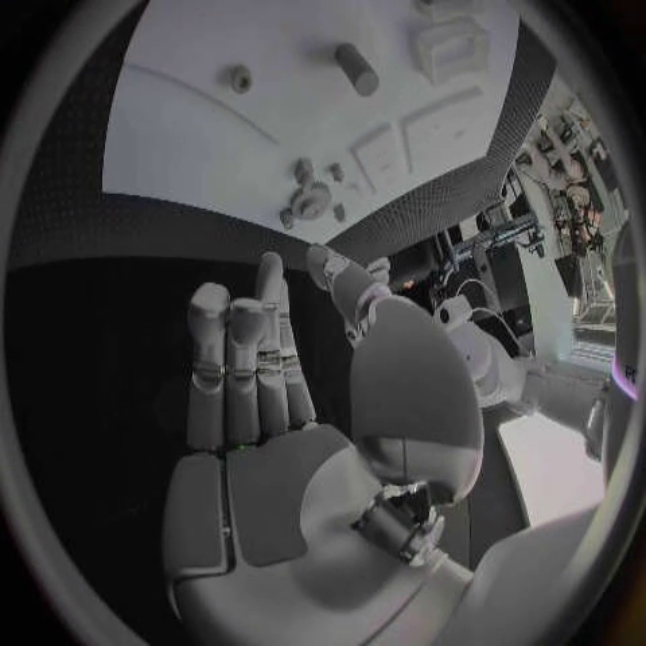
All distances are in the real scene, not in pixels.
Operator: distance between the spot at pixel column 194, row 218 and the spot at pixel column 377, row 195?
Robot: 28.8 cm.
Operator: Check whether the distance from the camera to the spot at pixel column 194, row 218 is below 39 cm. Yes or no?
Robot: Yes.
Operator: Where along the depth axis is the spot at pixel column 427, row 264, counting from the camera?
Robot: 119.3 cm.
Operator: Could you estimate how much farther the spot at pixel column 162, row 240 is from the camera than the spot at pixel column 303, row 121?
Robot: 5.6 cm.
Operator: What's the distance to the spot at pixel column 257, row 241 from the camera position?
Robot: 30.2 cm.
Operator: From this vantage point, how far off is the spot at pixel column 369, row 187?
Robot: 25.4 cm.
